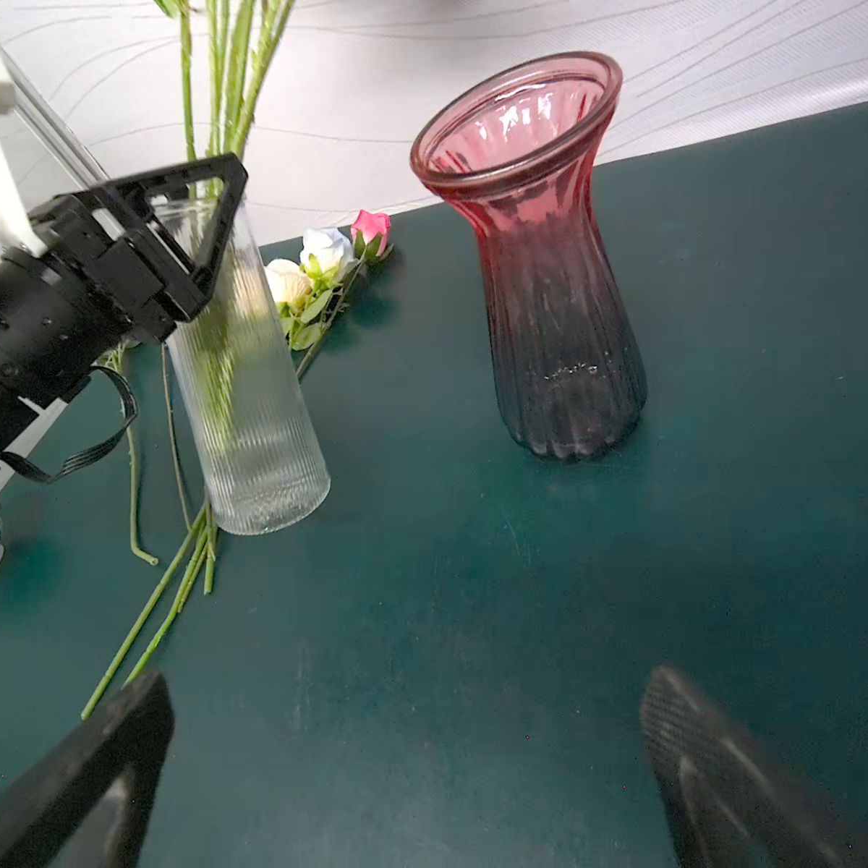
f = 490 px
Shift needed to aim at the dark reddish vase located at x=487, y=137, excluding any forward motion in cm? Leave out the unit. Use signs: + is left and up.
-5, +10
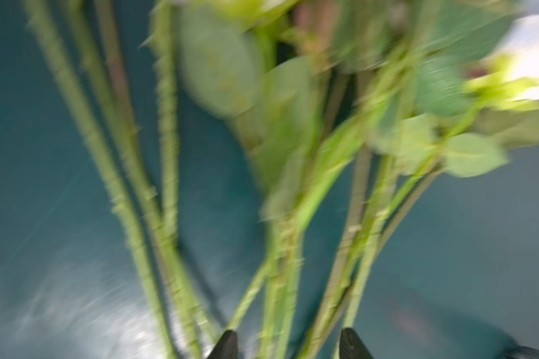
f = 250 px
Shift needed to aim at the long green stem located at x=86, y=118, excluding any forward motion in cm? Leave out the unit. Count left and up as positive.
+10, +7
